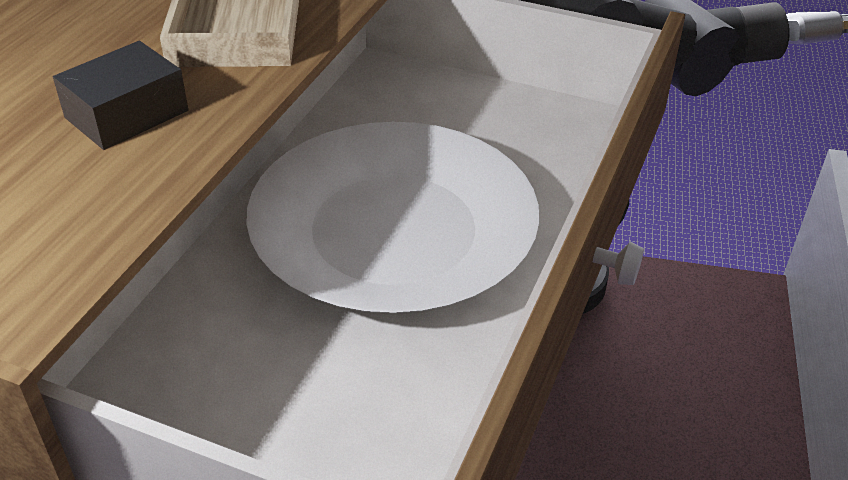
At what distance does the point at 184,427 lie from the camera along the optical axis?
56.5 centimetres

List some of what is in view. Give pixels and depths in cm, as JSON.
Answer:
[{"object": "plate", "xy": [392, 217], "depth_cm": 69.9}]

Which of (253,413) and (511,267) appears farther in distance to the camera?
(511,267)

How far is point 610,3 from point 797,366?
519 mm

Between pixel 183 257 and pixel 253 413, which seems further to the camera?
pixel 183 257

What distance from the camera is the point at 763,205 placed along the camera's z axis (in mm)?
2652

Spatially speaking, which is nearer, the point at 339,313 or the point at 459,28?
the point at 339,313

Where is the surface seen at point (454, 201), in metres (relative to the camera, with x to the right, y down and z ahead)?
(0.022, -0.028, 0.713)

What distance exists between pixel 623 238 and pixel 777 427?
1.47 metres

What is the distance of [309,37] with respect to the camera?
0.70m

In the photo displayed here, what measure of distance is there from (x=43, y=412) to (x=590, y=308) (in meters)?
0.84

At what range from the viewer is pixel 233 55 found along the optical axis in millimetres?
661

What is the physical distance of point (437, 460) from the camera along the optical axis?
550mm

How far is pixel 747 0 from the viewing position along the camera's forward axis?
3504 millimetres

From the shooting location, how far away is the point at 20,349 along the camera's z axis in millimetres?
476

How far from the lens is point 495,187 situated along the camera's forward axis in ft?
2.33

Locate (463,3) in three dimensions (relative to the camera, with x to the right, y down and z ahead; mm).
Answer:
(33, -198, 811)

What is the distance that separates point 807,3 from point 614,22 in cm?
306.0
